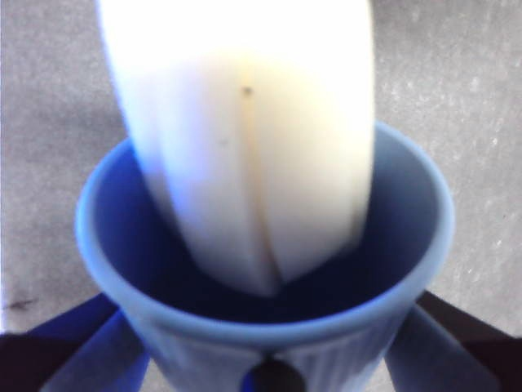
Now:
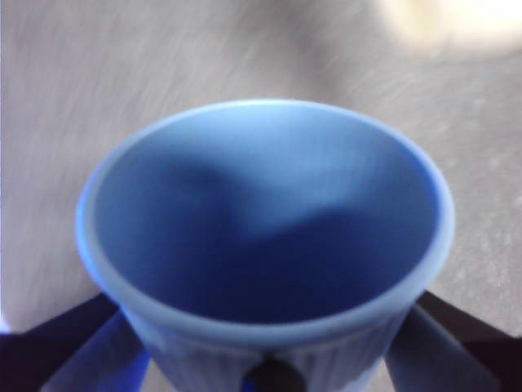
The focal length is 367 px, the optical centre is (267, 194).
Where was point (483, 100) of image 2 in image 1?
[500, 144]
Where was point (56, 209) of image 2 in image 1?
[79, 125]
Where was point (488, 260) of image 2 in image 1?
[453, 295]
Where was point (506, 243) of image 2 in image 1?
[472, 283]
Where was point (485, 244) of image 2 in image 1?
[456, 279]
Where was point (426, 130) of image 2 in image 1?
[445, 156]
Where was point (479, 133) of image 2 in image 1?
[487, 174]
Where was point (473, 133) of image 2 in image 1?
[481, 172]
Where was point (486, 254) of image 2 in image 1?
[454, 288]
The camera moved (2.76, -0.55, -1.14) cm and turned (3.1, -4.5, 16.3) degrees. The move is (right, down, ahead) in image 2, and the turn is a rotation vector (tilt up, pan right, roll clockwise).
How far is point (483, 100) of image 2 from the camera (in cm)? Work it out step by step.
Match in image 1: (500, 144)
Lens distortion: small
With the camera's turn undone = (500, 144) rotated by (-3.1, 4.5, -16.3) degrees = (517, 92)
Shift in x = 517 - 483 = 34 px
Pixels from centre = 517 - 267 = 250 px
Depth = (focal length * move right - pixels from centre * move ahead) / shift = (367 * 2.76 - 250 * (-1.14)) / 34 = (1012.92 - (-285)) / 34 = 1297.92 / 34 = 38.2 cm
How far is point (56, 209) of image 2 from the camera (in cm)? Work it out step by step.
Match in image 1: (79, 125)
Lens distortion: small
With the camera's turn undone = (79, 125) rotated by (-3.1, 4.5, -16.3) degrees = (106, 196)
Shift in x = 106 - 56 = 50 px
Pixels from centre = 106 - 267 = -161 px
Depth = (focal length * move right - pixels from centre * move ahead) / shift = (367 * 2.76 - (-161) * (-1.14)) / 50 = (1012.92 - 183.54) / 50 = 829.38 / 50 = 16.6 cm
